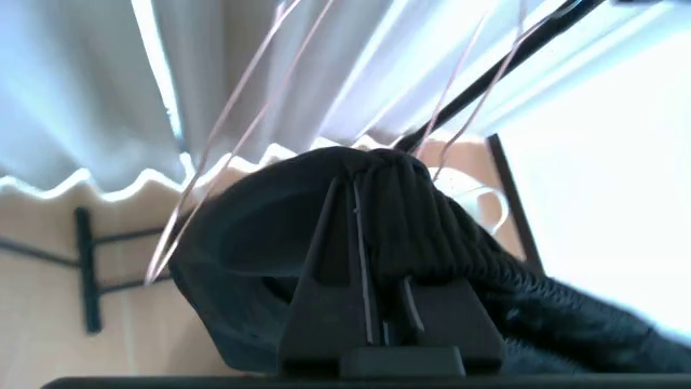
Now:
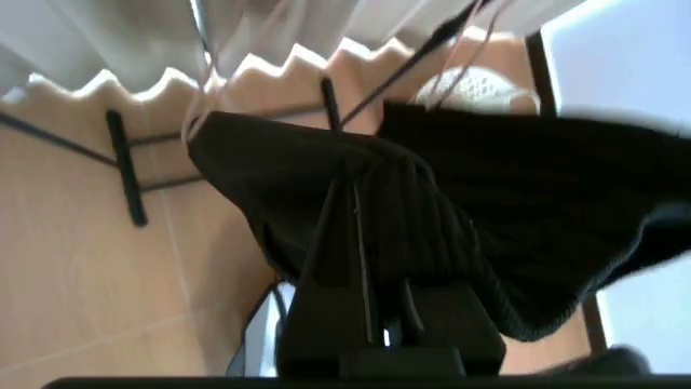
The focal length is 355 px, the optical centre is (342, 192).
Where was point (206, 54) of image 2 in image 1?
[183, 156]
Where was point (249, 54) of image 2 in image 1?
[227, 153]
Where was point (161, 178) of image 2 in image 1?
[125, 278]
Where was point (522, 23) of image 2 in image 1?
[484, 125]
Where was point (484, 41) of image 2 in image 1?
[449, 142]
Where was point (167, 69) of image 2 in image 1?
[145, 170]
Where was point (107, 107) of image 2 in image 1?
[76, 207]
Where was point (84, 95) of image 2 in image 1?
[54, 196]
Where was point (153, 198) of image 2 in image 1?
[113, 300]
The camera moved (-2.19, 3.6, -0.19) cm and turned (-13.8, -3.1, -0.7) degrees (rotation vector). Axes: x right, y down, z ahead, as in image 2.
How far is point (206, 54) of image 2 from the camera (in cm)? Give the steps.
Match in image 1: (183, 156)
Lens distortion: small
With the camera's turn undone = (183, 156) rotated by (13.8, 3.1, 0.7) degrees = (199, 66)
Disparity in y = 66 − 54 = 12 px
Pixels from centre = 66 − 192 = -126 px
Depth = (focal length × move down − pixels from centre × move ahead) ÷ disparity = (355 × 3.6 − (-126) × (-0.19)) ÷ 12 = (1278 − 23.94) ÷ 12 = 1254.06 ÷ 12 = 104.5 cm
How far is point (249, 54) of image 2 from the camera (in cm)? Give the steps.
Match in image 1: (227, 153)
Lens distortion: small
With the camera's turn undone = (227, 153) rotated by (13.8, 3.1, 0.7) degrees = (243, 62)
Disparity in y = 62 − 54 = 8 px, too small to triangulate
Depth ≈ 128.5 cm
